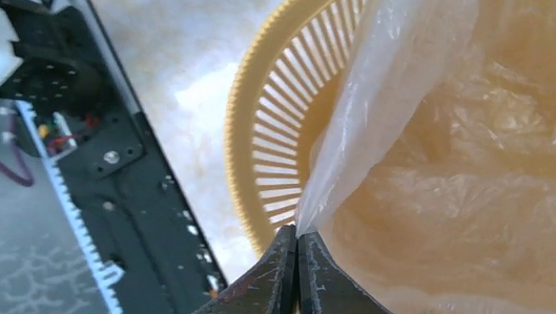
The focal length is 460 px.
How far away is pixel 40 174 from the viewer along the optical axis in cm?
53.8

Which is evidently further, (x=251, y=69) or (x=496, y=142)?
(x=496, y=142)

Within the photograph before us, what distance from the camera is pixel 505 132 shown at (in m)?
0.27

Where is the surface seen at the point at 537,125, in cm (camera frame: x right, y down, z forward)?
(16.0, -2.0, 26.9)

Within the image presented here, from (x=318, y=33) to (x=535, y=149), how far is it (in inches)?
6.44

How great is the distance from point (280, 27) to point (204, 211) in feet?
1.12

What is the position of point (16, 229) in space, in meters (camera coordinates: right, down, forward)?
(-0.299, 0.084, 0.537)

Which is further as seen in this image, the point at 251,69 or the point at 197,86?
the point at 197,86

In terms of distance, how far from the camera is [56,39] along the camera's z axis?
0.42 meters

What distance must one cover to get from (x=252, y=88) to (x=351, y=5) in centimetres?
5.7

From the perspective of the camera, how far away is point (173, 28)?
1.715ft

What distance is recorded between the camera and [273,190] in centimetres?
20.1

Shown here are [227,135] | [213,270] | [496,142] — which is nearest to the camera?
[227,135]

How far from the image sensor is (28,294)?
0.53 metres

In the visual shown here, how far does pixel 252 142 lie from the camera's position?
0.20 metres

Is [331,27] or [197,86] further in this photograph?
[197,86]

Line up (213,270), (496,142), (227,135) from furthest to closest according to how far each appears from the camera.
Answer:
1. (213,270)
2. (496,142)
3. (227,135)

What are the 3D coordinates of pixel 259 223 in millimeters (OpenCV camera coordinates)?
(-7, 26, 181)

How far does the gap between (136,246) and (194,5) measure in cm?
27.4

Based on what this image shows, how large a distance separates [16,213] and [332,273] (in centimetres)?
54.1

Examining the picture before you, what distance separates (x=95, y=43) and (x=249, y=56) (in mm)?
421

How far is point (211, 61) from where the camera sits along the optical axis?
51.0 cm

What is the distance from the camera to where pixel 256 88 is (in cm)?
18.9
